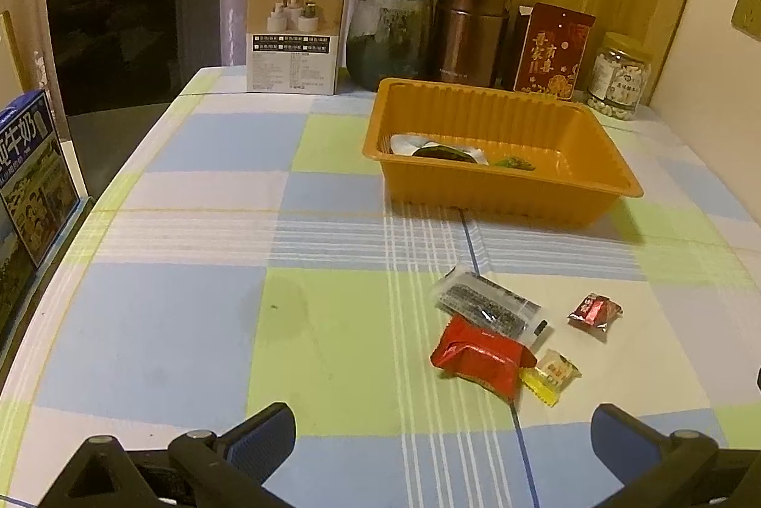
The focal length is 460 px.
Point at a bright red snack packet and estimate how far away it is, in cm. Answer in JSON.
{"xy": [478, 355], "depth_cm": 29.8}
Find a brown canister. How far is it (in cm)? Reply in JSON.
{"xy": [474, 2], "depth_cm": 55.6}
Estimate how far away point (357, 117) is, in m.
0.56
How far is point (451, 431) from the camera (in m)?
0.28
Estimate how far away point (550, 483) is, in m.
0.27
